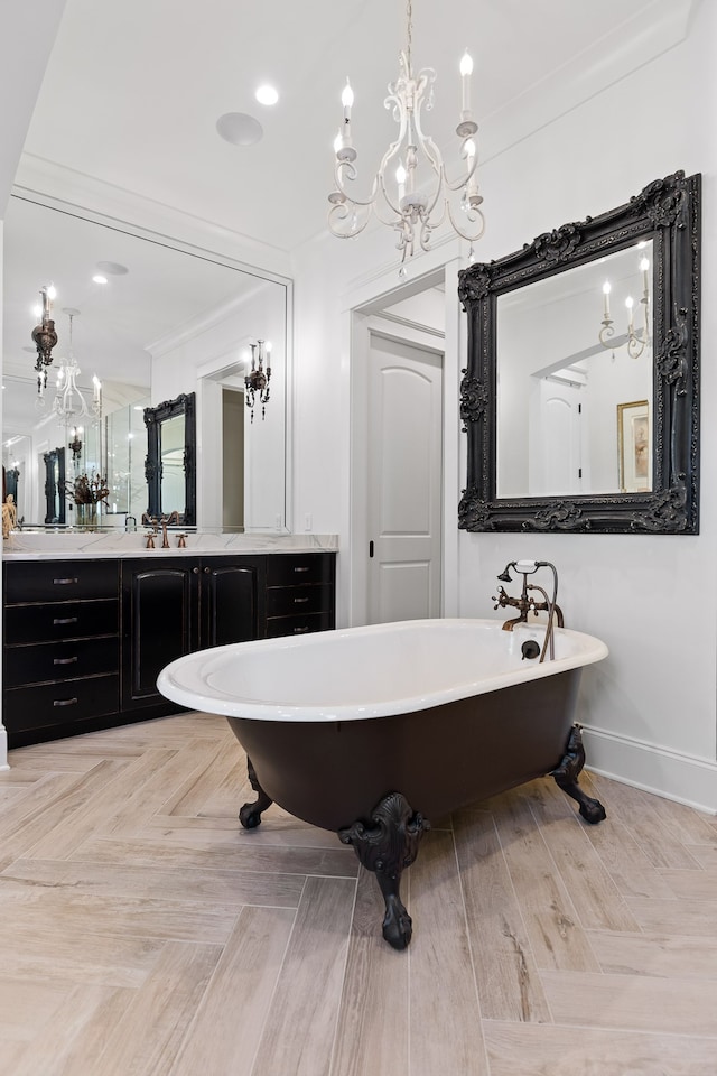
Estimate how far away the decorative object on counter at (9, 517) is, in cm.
280.3
